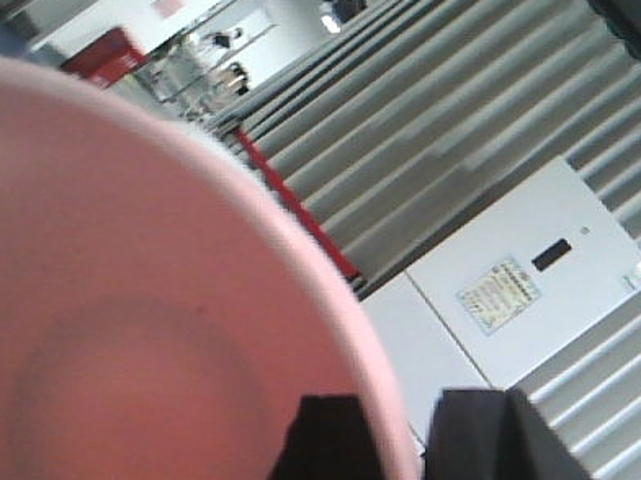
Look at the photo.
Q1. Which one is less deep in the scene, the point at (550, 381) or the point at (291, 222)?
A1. the point at (291, 222)

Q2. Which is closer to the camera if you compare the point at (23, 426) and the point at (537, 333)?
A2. the point at (23, 426)

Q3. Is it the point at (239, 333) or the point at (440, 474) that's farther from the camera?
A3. the point at (239, 333)

